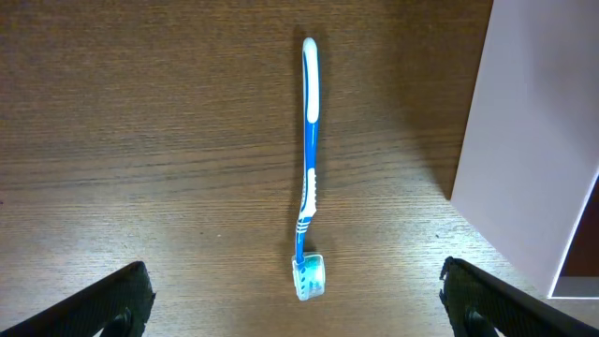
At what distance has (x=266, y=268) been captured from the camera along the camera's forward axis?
24.7cm

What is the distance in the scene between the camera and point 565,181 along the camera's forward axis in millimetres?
128

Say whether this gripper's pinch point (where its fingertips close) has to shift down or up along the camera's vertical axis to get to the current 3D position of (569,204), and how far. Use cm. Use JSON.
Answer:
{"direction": "up", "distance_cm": 1.9}

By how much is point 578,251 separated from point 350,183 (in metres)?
0.136

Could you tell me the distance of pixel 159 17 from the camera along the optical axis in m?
0.176

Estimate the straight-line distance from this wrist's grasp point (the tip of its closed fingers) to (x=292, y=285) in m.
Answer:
0.172

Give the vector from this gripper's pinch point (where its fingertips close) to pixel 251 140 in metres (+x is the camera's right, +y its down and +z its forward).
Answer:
(-0.032, -0.053, 0.111)

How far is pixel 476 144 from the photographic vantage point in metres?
0.193

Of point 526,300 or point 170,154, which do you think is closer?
point 526,300

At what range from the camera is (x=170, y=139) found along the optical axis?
8.02 inches

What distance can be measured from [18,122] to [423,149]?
10.68 inches

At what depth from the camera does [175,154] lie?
0.208 meters

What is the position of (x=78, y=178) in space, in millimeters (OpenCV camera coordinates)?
(-157, 6, 212)

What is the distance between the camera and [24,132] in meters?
0.199

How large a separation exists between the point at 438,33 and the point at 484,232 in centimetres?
12.5

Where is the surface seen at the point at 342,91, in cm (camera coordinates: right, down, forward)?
(2.7, -5.0, 19.5)

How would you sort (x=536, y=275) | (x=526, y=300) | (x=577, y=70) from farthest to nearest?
(x=536, y=275), (x=577, y=70), (x=526, y=300)

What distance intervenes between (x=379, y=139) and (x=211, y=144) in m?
0.114

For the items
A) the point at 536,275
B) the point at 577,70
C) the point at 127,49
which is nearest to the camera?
the point at 577,70

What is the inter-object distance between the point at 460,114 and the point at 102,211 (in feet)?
0.865

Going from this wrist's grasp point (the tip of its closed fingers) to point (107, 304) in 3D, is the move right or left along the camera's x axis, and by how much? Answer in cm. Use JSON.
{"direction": "left", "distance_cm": 4.7}

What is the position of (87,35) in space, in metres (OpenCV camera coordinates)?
(-0.127, -0.080, 0.178)

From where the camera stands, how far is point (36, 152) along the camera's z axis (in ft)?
0.670

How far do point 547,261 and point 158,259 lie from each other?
251mm

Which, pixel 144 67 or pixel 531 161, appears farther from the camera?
pixel 144 67

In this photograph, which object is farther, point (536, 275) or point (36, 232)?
point (36, 232)

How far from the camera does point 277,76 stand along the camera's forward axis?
0.191m
